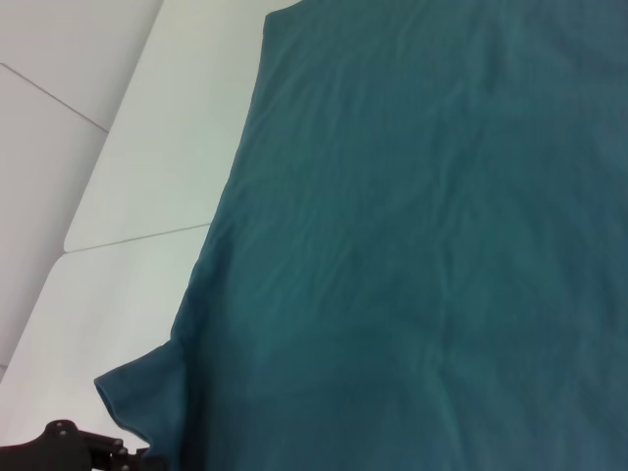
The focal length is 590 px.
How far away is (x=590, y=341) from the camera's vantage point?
1.022ft

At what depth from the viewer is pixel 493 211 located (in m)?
0.389

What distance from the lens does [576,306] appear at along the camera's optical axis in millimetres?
325

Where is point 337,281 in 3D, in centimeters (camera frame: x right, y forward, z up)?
(1.3, 45.4, -3.4)

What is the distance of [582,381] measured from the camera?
0.306m

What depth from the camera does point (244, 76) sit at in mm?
716

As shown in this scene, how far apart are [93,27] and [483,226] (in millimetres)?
807

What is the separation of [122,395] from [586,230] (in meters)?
0.343

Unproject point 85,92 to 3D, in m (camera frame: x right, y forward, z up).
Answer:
(-0.370, 0.949, 0.229)

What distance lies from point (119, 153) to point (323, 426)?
1.988 ft

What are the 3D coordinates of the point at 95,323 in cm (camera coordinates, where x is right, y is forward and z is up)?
(-25.6, 68.2, -9.8)

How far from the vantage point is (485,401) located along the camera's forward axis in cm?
33.6

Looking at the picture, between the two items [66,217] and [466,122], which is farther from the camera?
[66,217]

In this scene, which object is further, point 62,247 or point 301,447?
point 62,247

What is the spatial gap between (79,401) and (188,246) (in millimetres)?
198

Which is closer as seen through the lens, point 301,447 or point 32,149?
point 301,447

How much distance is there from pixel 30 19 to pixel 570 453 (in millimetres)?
918

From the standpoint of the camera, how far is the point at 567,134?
1.241ft

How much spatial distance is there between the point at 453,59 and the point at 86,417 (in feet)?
1.603

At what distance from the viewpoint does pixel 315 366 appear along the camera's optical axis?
0.430 m

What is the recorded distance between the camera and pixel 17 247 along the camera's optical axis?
0.860 meters

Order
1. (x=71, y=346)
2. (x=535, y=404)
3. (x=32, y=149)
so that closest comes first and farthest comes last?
(x=535, y=404), (x=71, y=346), (x=32, y=149)

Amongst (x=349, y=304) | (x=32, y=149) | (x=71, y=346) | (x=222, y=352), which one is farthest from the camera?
(x=32, y=149)
